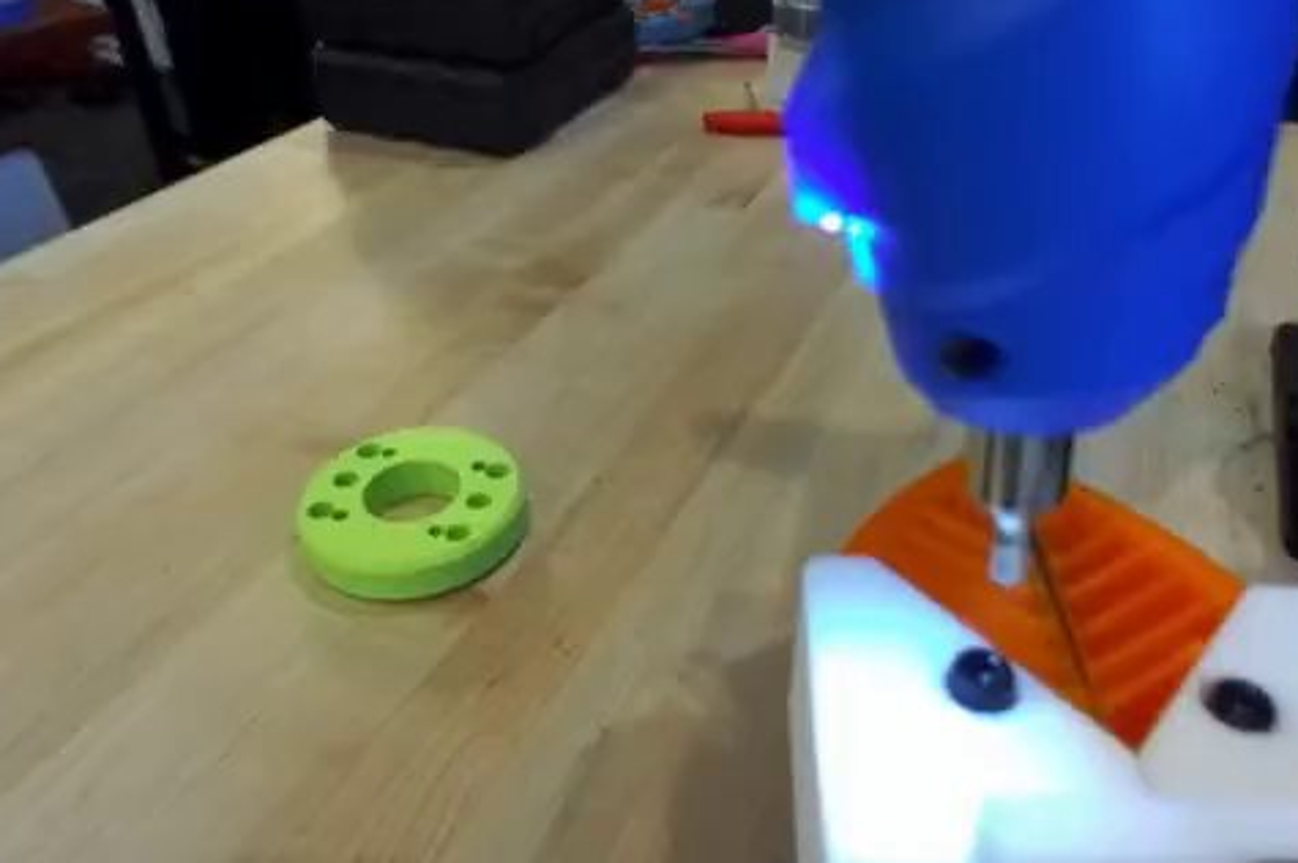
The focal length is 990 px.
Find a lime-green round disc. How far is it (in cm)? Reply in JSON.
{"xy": [416, 503], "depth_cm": 42.0}
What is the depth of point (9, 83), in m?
2.94
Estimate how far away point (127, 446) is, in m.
0.45
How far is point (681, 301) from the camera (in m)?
0.57
